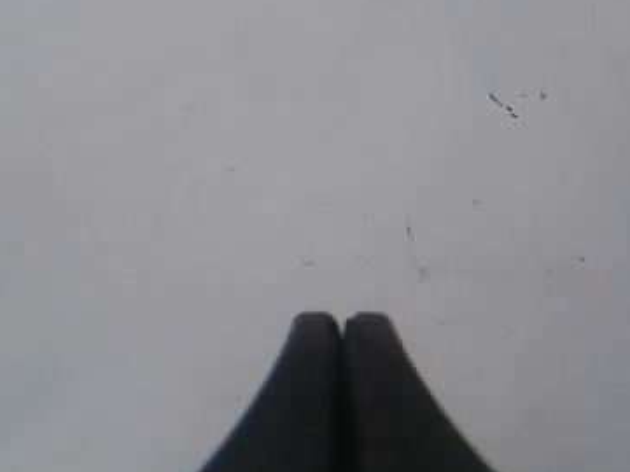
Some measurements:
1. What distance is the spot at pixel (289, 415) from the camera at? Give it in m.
Its depth is about 0.090 metres.
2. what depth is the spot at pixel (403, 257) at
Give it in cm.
Looks like 25.7 centimetres.
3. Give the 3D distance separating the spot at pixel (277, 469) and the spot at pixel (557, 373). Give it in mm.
My estimate is 171 millimetres.
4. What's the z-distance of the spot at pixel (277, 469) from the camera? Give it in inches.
Close to 3.2 inches.
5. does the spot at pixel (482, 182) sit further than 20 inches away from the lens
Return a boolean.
False
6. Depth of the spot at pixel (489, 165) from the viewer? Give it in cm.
Close to 28.2 centimetres.
